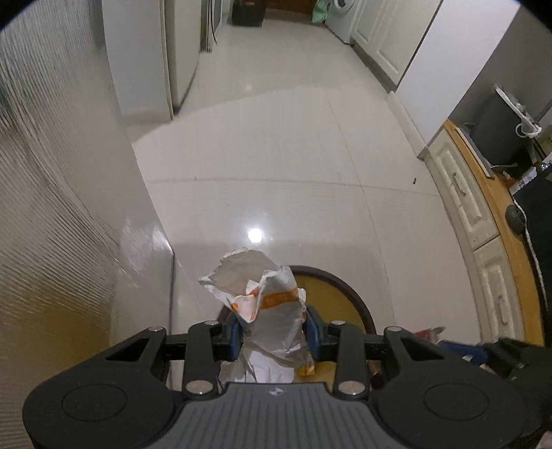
camera to the glossy white floor at <276, 155> longer than camera to the crumpled white-and-orange wrapper at <265, 297>? Write 1 for yes and 0 for no.
1
Compare the depth of pixel <162, 268> and pixel <78, 270>; which is closer to the camera? Tell me briefly.
Between pixel <162, 268> and pixel <78, 270>, the one closer to the camera is pixel <78, 270>.
What's the spatial distance between pixel <188, 369> and pixel <160, 335>? Tell me briefly.
The Euclidean distance from pixel <188, 369> to pixel <160, 335> measures 1.1in.
